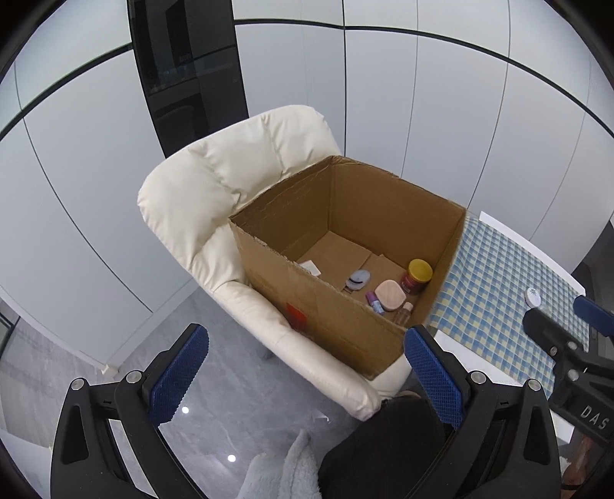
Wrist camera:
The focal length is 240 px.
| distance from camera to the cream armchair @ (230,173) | 450 millimeters |
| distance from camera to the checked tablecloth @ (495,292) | 422 millimeters |
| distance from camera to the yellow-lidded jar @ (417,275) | 445 millimeters |
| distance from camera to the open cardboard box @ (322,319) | 328 millimeters |
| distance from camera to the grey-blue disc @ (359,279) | 498 millimeters |
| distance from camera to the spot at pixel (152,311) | 866 millimeters |
